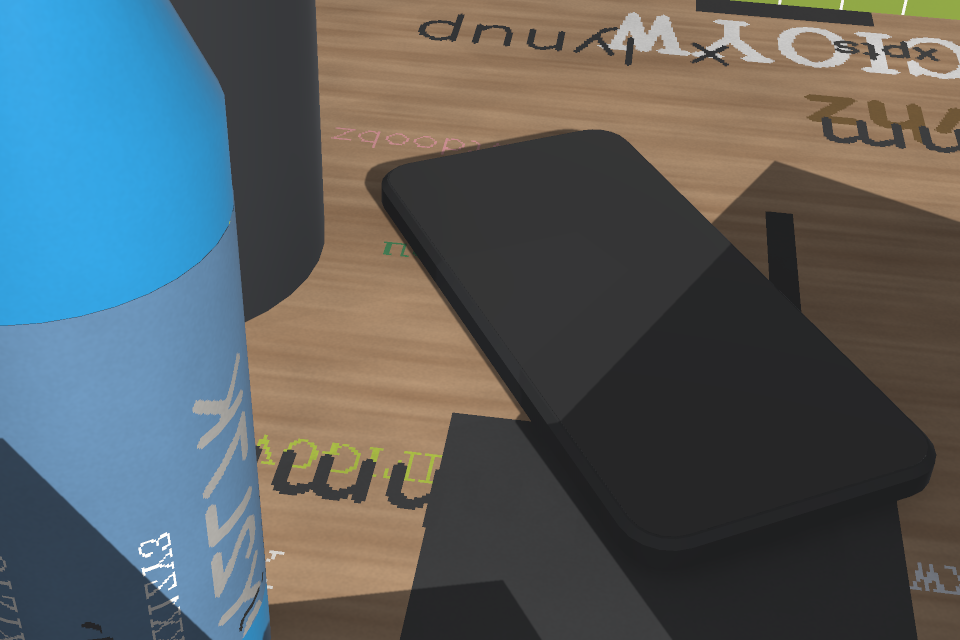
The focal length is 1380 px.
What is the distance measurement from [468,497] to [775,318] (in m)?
0.09

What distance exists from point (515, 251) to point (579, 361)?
4.4 cm

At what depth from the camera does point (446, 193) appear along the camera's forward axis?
0.35 m

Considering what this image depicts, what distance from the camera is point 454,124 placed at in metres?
0.40

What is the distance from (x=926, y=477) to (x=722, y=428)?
41 mm

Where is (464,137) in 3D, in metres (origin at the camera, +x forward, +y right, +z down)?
(0.391, -0.004, -0.052)

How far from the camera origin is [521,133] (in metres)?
0.39

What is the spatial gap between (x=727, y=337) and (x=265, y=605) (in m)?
0.12

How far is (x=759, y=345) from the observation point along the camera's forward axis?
0.999 ft

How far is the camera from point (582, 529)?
269 millimetres

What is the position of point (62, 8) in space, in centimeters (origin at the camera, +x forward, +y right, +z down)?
(15.8, -4.8, -3.6)

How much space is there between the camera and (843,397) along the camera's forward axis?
11.46 inches

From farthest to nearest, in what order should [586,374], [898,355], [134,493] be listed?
[898,355] → [586,374] → [134,493]

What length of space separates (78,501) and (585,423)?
0.12 metres

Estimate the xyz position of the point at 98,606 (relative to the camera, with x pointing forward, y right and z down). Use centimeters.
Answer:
(20.0, -5.5, 4.1)

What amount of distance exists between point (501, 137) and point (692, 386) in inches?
4.92

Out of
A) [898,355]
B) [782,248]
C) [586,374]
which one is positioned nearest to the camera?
[586,374]

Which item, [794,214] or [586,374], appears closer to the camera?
[586,374]

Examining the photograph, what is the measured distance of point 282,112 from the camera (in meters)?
0.30

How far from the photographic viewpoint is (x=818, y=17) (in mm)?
464

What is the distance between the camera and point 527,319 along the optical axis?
30.9cm

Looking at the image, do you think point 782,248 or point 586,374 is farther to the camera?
point 782,248

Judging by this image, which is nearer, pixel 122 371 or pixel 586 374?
pixel 122 371
